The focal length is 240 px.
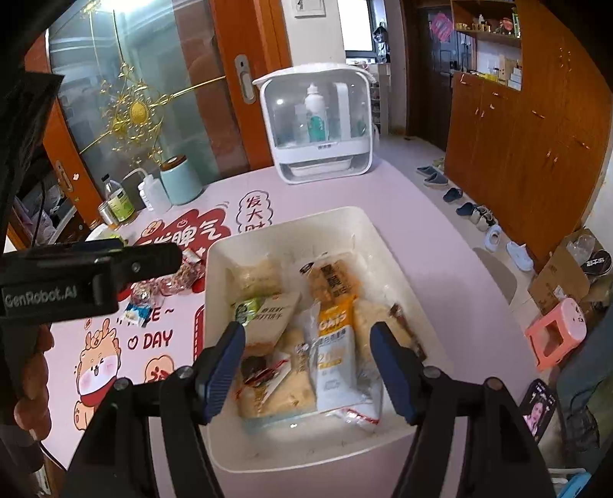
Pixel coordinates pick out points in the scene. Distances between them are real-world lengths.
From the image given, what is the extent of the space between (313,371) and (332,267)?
151 mm

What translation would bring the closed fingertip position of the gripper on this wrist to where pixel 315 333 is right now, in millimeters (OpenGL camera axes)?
(9, -45, -138)

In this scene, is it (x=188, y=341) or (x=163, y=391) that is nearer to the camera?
(x=163, y=391)

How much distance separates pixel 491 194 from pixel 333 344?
6.178 feet

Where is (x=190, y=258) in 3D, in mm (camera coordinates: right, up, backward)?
(-238, 11, -436)

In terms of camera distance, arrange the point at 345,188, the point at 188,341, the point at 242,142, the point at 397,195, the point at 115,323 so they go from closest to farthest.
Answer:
the point at 188,341 → the point at 115,323 → the point at 397,195 → the point at 345,188 → the point at 242,142

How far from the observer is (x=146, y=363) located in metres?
0.305

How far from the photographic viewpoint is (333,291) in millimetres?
310

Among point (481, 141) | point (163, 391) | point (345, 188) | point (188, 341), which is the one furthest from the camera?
point (481, 141)

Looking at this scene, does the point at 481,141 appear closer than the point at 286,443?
No

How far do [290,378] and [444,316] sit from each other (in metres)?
0.237

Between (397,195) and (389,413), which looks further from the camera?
(397,195)

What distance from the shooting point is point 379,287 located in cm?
33.1

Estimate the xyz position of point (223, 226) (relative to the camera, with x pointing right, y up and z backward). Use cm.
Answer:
(-19.3, 8.6, -51.4)

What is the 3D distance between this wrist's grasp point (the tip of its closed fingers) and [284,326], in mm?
150

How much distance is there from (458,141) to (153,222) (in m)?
2.184

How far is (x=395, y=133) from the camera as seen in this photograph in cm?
273.4

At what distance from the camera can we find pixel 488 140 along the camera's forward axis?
1.164 m

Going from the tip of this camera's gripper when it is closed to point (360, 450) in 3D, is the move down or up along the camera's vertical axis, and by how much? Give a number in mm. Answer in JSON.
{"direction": "down", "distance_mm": 122}

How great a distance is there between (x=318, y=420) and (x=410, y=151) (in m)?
2.798

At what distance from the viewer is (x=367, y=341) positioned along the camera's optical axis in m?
0.222

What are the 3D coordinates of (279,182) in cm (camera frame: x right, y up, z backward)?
(-7.6, 22.1, -61.1)

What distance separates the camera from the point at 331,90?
0.435m

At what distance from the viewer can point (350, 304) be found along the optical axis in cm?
25.5

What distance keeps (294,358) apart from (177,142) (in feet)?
2.391

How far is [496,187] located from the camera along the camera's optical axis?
1259 millimetres

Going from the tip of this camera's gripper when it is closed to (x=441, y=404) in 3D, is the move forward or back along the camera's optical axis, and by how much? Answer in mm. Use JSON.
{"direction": "back", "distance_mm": 71}
